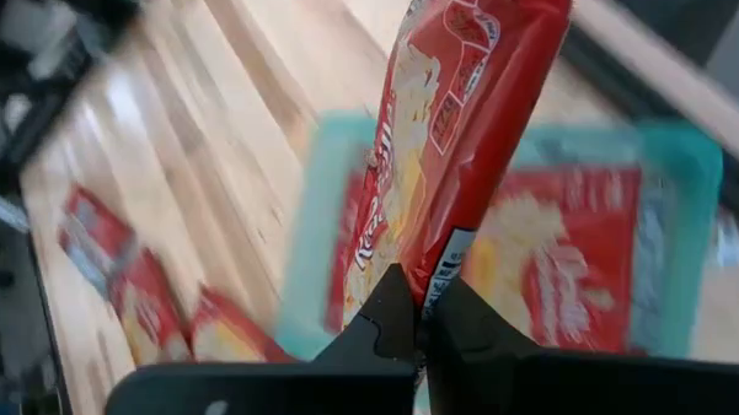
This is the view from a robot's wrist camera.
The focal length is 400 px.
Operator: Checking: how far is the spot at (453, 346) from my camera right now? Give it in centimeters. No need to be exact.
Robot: 6 cm or so.
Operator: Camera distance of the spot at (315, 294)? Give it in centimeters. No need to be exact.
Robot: It's roughly 32 cm from the lens.
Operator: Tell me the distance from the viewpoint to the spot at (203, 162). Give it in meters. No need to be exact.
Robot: The camera is 0.46 m from the spot at (203, 162).
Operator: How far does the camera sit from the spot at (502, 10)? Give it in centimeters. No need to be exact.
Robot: I'd say 7 cm.
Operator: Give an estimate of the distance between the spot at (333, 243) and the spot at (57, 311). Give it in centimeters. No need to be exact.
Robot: ~55 cm
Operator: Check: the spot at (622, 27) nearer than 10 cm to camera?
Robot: No
